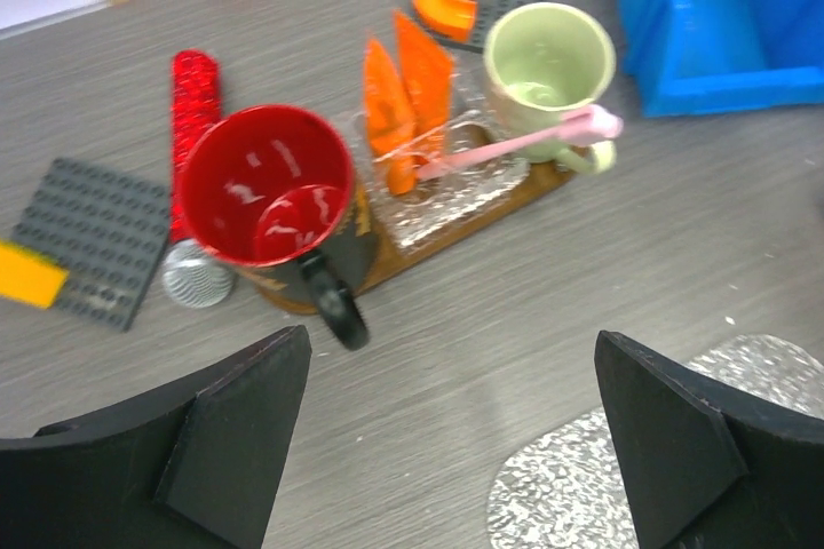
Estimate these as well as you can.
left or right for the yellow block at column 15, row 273 Left
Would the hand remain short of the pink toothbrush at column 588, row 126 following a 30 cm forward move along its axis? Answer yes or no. No
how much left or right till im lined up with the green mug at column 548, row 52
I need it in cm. Right 7.4 cm
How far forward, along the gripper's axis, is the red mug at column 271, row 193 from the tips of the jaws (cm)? 20.8 cm
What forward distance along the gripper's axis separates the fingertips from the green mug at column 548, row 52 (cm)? 29.9 cm
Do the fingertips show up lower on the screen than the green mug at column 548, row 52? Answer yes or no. Yes
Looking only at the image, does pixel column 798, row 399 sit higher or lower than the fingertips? Lower
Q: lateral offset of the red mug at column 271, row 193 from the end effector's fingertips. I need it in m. Left 0.139 m
